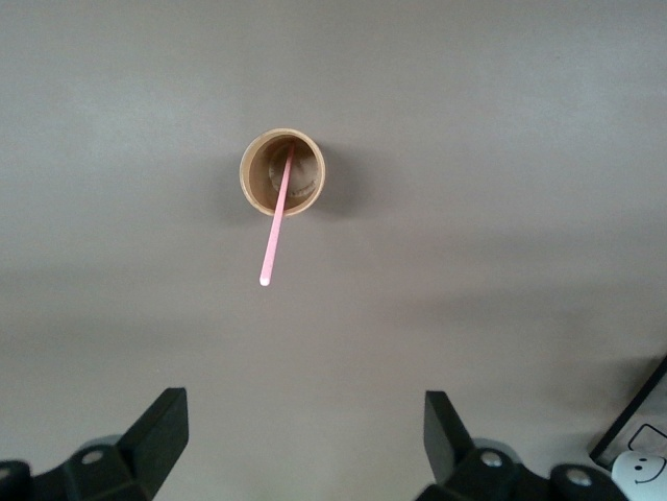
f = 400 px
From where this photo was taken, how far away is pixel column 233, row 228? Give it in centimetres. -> I'd say 51.7cm.
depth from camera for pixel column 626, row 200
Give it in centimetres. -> About 50.5cm.
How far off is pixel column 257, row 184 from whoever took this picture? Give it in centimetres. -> Close to 42.5cm.
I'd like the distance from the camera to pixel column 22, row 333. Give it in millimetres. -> Close to 553mm.
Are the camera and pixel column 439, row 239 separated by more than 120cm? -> no
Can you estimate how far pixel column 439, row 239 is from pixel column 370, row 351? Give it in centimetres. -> I get 17.8cm.
